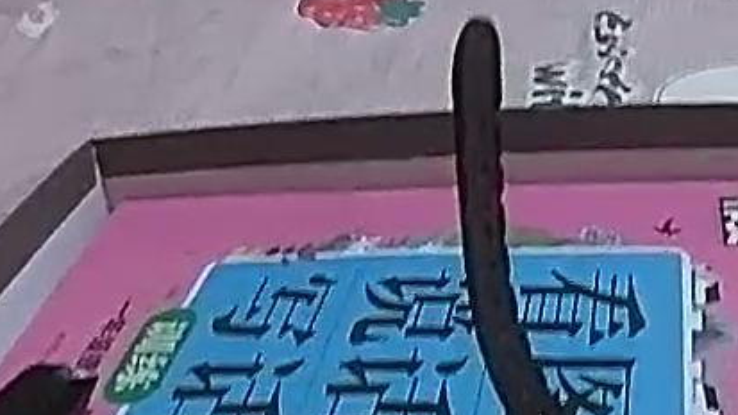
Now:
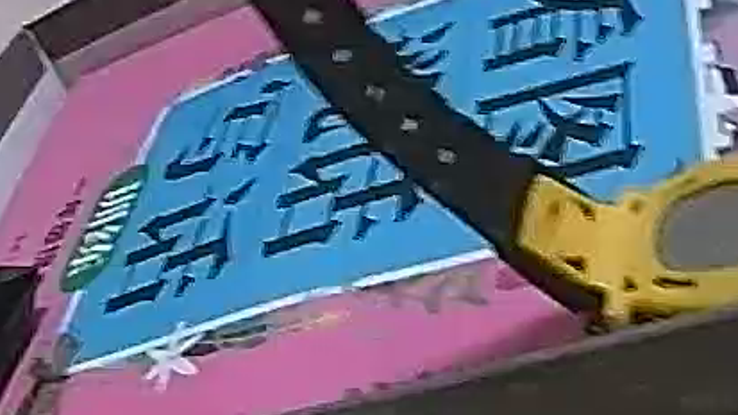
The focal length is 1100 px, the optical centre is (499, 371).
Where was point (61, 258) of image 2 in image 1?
[107, 369]
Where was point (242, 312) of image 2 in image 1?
out of view
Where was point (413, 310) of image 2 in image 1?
out of view
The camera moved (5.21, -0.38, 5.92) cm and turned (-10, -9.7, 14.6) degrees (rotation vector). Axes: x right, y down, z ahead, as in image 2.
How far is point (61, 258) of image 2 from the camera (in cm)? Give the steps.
Same point in image 1: (107, 369)
Lens distortion: too large to triangulate
Estimated depth ≈ 29.5 cm
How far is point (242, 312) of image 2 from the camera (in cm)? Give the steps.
Same point in image 1: out of view, so can't triangulate
Estimated depth ≈ 23.7 cm
